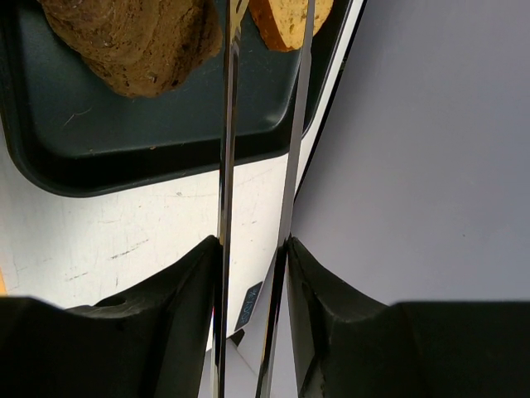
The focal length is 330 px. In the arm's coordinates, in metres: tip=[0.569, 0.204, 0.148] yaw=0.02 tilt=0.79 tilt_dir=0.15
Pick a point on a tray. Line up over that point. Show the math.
Tray: at (81, 140)
Where the gripper would land: (122, 132)
Gap right in the image ~ -0.025 m
Gap up in the image ~ 0.005 m, after correcting for the viewing angle (in raw pixels, the point is below the landing spot)
Image right, in the arm's axes = (cos(yaw), sin(yaw)) = (cos(0.02), sin(0.02)) = (1.000, 0.020)
Image up, in the arm's axes = (-sin(yaw), cos(yaw)) = (-0.020, 1.000)
Move = gap right * image right + gap up * image up = -0.025 * (1.000, 0.020) + 0.005 * (-0.020, 1.000) = (-0.025, 0.005) m
New position = tip + move = (0.569, 0.204) + (-0.025, 0.005) = (0.544, 0.209) m
Length of the move = sqrt((-0.025)**2 + 0.005**2) = 0.025 m
Lined up before moving (within 0.02 m)? 0.025 >= 0.02, so no
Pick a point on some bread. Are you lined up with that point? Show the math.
Bread: at (142, 45)
Where the gripper would land: (122, 132)
Gap right in the image ~ 0.001 m
Gap up in the image ~ 0.069 m
Image right, in the arm's axes = (cos(yaw), sin(yaw)) = (cos(0.02), sin(0.02)) = (1.000, 0.020)
Image up, in the arm's axes = (-sin(yaw), cos(yaw)) = (-0.020, 1.000)
Move = gap right * image right + gap up * image up = 0.001 * (1.000, 0.020) + 0.069 * (-0.020, 1.000) = (0.000, 0.069) m
New position = tip + move = (0.569, 0.204) + (0.000, 0.069) = (0.569, 0.273) m
Length of the move = sqrt(0.000**2 + 0.069**2) = 0.069 m
Lined up (within 0.02 m)? 0.069 >= 0.02, so no
